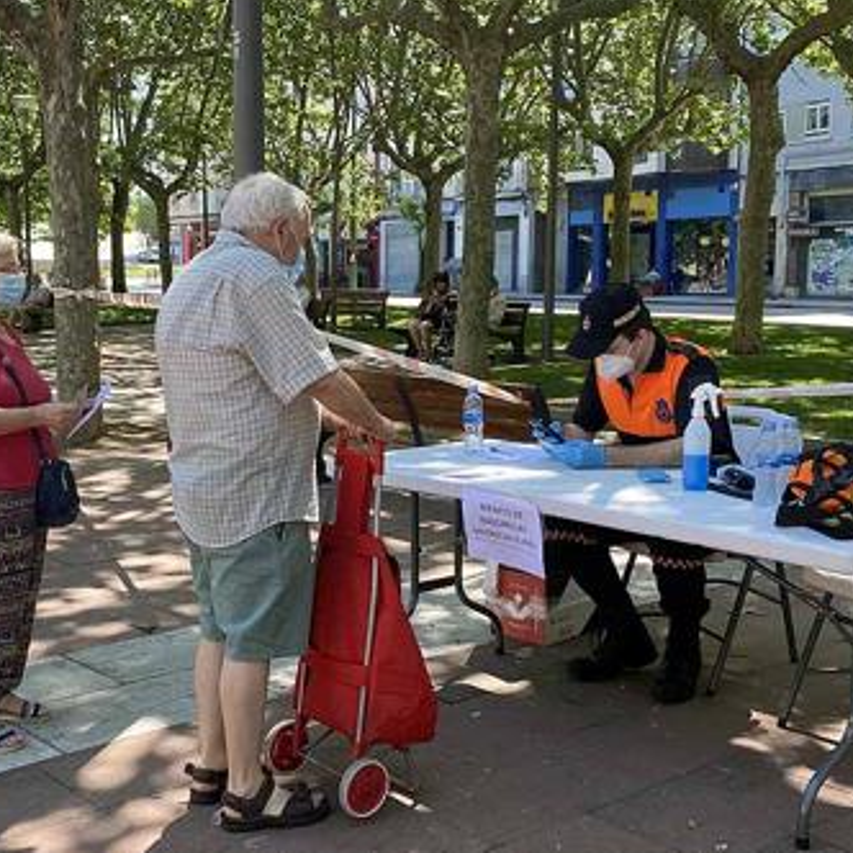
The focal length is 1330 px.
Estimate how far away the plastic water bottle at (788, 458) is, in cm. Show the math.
Endpoints: (786, 415), (779, 501)
Physical size: about 28.2 cm
Size in the image = sqrt((786 - 779)^2 + (501 - 415)^2) = 86 px
Distance = focal length * physical size / size in the image = 1330 * 28.2 / 86 = 436.1 cm
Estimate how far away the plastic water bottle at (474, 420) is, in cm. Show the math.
Endpoints: (475, 388), (472, 446)
Physical size: about 24.1 cm
Size in the image = sqrt((475 - 472)^2 + (446 - 388)^2) = 58 px
Distance = focal length * physical size / size in the image = 1330 * 24.1 / 58 = 552.6 cm
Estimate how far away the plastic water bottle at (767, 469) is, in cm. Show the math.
Endpoints: (775, 426), (773, 516)
Physical size: about 27.8 cm
Size in the image = sqrt((775 - 773)^2 + (516 - 426)^2) = 90 px
Distance = focal length * physical size / size in the image = 1330 * 27.8 / 90 = 410.8 cm
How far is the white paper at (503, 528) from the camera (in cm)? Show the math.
Endpoints: (464, 491), (542, 577)
Physical size: about 37.8 cm
Size in the image = sqrt((542 - 464)^2 + (577 - 491)^2) = 116 px
Distance = focal length * physical size / size in the image = 1330 * 37.8 / 116 = 433.4 cm
